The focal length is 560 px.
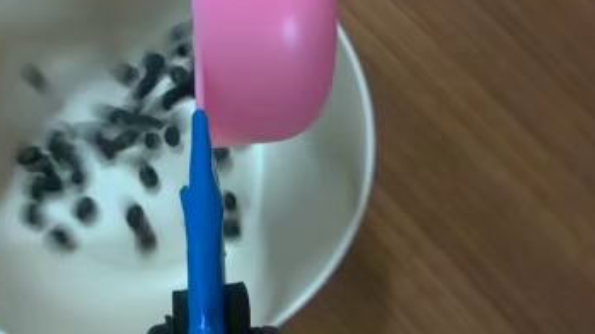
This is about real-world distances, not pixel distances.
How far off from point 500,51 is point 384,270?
155mm

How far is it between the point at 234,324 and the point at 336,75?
147mm

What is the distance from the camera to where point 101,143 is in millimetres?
241

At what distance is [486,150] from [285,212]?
0.15 metres

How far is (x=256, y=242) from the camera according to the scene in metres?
0.24

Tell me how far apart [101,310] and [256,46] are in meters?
0.14

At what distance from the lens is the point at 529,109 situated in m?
0.35

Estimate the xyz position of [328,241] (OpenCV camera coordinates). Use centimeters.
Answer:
(1.0, 2.6, 20.0)

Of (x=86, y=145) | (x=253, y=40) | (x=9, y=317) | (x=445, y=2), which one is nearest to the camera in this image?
(x=253, y=40)

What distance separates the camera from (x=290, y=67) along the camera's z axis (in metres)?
0.13

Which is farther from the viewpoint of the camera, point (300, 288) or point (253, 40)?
point (300, 288)

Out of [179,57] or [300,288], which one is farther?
[179,57]

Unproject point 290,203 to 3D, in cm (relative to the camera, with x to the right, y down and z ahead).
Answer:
(-0.4, 1.6, 24.1)

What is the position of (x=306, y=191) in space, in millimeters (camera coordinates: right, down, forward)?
(3, 10, 236)

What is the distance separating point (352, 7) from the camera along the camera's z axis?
0.34m

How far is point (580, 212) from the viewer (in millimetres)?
338

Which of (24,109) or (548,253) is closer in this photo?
(24,109)

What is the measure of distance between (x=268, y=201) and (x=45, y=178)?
100mm

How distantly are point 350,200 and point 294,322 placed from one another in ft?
0.35

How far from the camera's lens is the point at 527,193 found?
33.3cm

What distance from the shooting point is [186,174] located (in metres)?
0.25

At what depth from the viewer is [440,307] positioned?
0.30 m

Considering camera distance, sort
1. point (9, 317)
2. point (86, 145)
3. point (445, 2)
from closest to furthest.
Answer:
point (9, 317) → point (86, 145) → point (445, 2)
